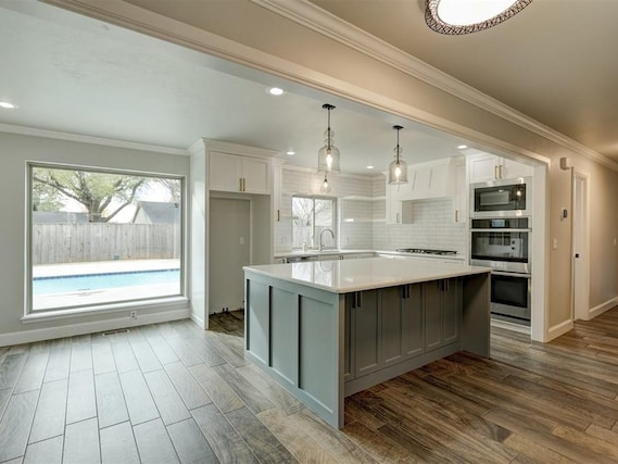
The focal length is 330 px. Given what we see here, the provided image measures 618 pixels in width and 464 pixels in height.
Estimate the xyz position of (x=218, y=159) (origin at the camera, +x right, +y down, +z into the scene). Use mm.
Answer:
(-1202, -966, 4346)

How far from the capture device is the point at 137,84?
8.49 feet

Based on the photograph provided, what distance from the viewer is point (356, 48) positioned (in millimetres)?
1975

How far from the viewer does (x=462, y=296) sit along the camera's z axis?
3594mm

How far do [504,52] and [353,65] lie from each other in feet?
3.49

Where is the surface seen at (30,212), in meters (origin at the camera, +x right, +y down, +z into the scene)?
(-3.28, -0.23, 3.78)

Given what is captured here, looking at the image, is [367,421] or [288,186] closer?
[367,421]

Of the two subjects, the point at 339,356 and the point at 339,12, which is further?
the point at 339,356

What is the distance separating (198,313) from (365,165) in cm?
362

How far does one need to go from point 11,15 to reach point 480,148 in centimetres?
344

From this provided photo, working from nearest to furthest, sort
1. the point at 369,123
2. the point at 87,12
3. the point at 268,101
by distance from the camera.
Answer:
the point at 87,12, the point at 268,101, the point at 369,123

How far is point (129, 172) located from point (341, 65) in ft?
11.6

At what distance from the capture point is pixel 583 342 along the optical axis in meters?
3.95

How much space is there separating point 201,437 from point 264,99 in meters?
2.64

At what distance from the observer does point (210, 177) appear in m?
4.27

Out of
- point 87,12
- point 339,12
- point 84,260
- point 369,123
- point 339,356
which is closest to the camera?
point 87,12

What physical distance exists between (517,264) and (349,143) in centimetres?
258

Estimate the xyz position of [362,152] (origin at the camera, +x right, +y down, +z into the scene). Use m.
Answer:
(0.77, -1.15, 4.84)

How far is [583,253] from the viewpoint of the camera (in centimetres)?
489

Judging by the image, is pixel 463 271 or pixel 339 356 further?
pixel 463 271

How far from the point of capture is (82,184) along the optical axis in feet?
13.5

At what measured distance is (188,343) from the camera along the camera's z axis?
3684 mm

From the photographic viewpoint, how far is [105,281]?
4.30 meters
